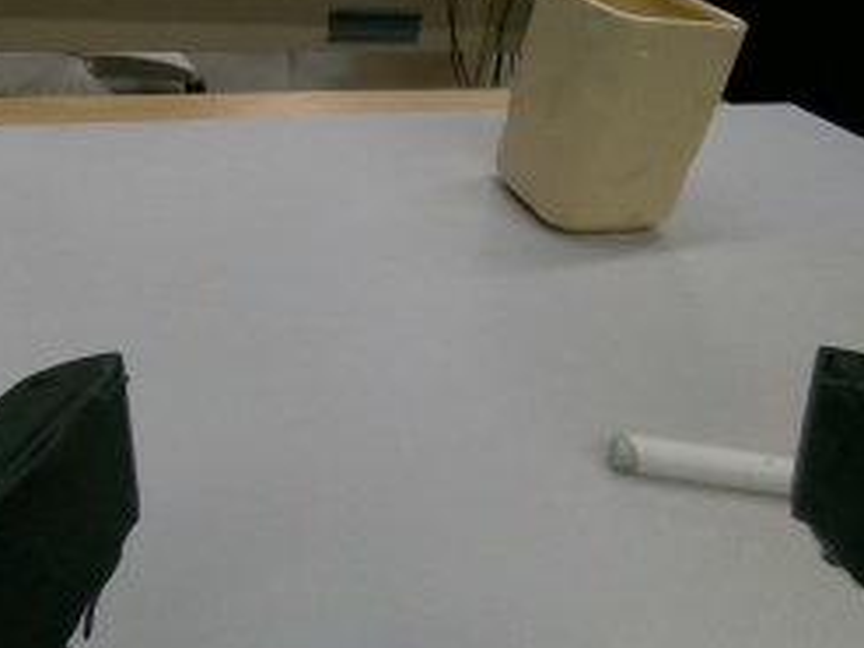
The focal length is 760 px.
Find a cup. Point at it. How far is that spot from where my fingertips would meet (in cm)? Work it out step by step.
Where the fingertips would meet: pixel (451, 383), depth ≈ 11.2 cm
Cup: pixel (613, 92), depth ≈ 33.6 cm
Forward = object depth - fingertip depth = 33.6 - 11.2 = 22.4 cm
Right of the fingertips ≈ 9.4 cm
Down from the fingertips ≈ -11.6 cm
Distance = √(forward² + right² + down²) = √(22.4² + 9.4² + (-11.6)²) = 26.9 cm
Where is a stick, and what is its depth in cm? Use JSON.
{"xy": [701, 460], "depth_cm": 25.2}
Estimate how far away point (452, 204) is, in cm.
39.7
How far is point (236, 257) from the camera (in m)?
0.324
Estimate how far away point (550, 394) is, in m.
0.281
